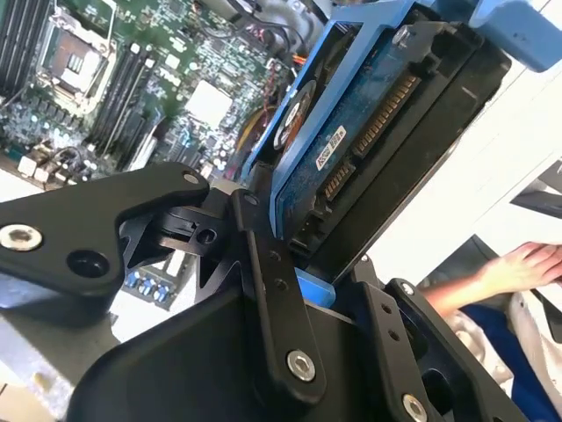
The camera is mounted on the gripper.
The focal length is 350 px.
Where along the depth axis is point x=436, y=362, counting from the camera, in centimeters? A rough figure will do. It's roughly 10 centimeters from the lens.
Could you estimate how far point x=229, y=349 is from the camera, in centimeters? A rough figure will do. Looks like 7 centimeters.
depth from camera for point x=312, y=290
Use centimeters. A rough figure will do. Depth: 11 centimeters.
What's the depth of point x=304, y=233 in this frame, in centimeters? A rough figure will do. About 11 centimeters.
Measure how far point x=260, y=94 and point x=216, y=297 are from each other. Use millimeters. Roughly 400 millimeters in a straight line.
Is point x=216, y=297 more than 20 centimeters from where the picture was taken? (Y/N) N.
